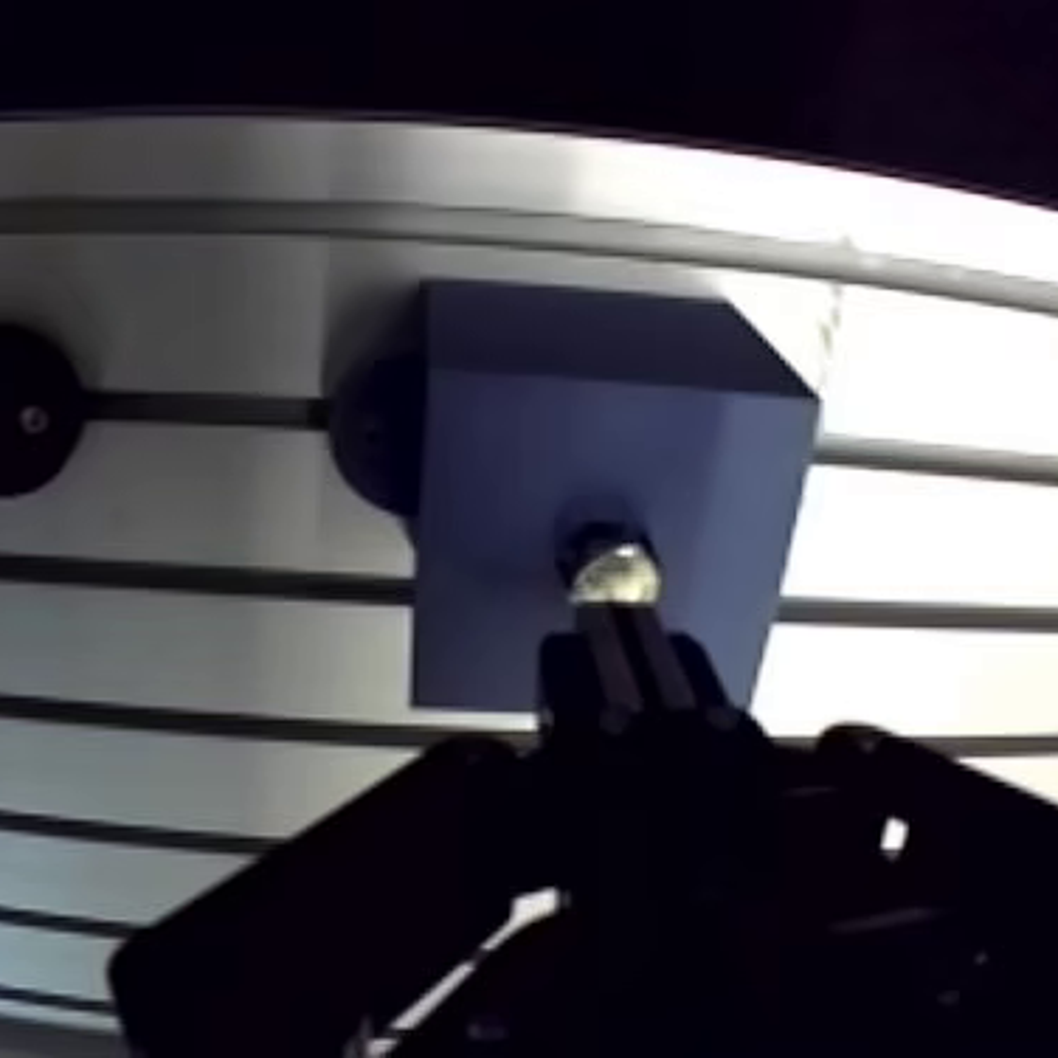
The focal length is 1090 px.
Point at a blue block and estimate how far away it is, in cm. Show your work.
Pixel: (617, 409)
Endpoints: (421, 494), (795, 509)
Size in the image = √((795 - 421)² + (509 - 494)²) = 374 px
Real size ≈ 7.3 cm
Depth = focal length · real size / size in the image = 1090 · 7.3 / 374 = 21.3 cm
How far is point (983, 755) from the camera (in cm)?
32.3
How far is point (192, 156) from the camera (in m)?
0.239
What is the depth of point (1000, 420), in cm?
26.6
